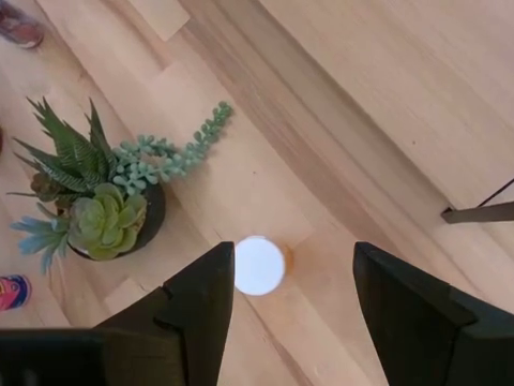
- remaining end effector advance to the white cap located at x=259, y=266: 14 centimeters
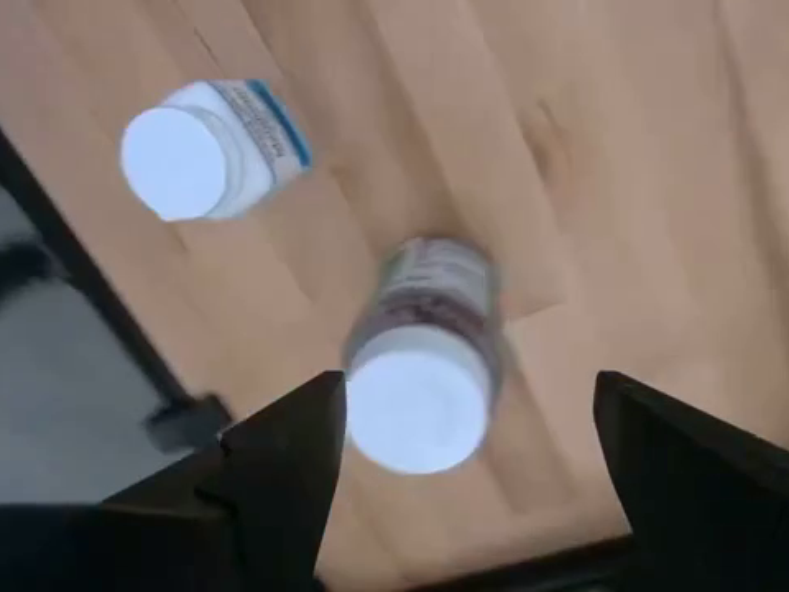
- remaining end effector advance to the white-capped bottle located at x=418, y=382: 6 centimeters
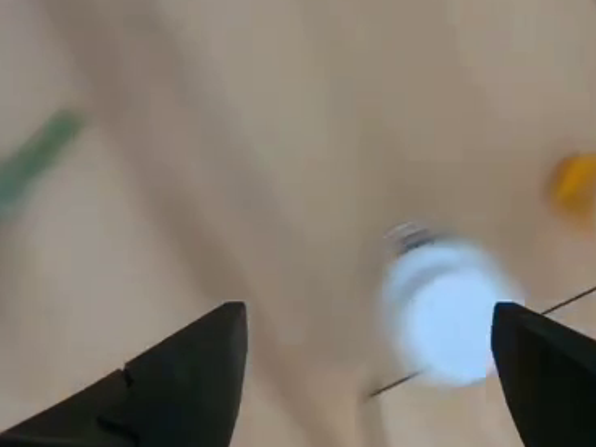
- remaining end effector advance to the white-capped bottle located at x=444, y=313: 8 centimeters
